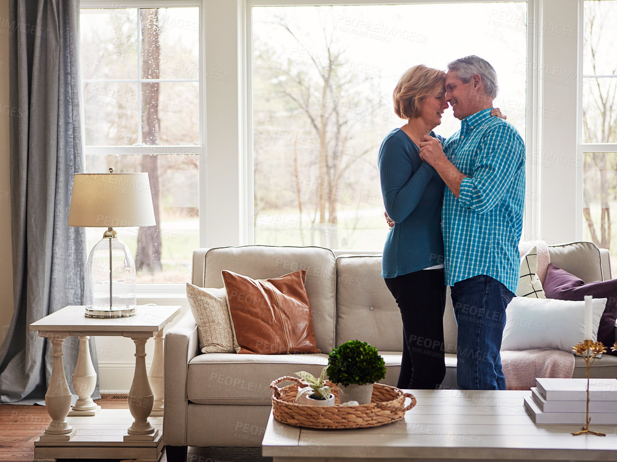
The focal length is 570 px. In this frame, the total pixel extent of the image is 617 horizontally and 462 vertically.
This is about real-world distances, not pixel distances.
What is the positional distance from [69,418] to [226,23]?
2.38 metres

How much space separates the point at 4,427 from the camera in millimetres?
2906

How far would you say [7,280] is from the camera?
3.49m

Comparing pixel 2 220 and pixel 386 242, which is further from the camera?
pixel 2 220

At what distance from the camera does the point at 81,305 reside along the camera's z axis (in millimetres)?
3340

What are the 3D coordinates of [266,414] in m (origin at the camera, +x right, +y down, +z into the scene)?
(-0.18, 0.77, 2.40)

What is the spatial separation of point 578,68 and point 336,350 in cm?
269

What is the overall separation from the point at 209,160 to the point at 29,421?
1.76m

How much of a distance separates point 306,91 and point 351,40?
417mm

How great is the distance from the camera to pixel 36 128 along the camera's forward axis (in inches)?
129

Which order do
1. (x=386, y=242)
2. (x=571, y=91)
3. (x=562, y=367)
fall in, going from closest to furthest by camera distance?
(x=386, y=242) < (x=562, y=367) < (x=571, y=91)

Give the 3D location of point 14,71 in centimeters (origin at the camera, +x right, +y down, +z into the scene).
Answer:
(-172, -94, 331)

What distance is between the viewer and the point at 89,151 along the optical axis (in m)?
3.58

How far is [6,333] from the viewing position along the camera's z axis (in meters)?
3.44

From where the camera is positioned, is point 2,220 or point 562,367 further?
point 2,220

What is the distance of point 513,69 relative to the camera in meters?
3.54

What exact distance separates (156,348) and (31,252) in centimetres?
105

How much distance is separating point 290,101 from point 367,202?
804mm

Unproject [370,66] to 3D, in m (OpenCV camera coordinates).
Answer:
(0.39, -1.03, 3.56)

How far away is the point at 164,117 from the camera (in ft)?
11.7

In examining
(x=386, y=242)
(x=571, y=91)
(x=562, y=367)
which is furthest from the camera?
(x=571, y=91)

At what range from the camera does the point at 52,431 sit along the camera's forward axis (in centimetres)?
250
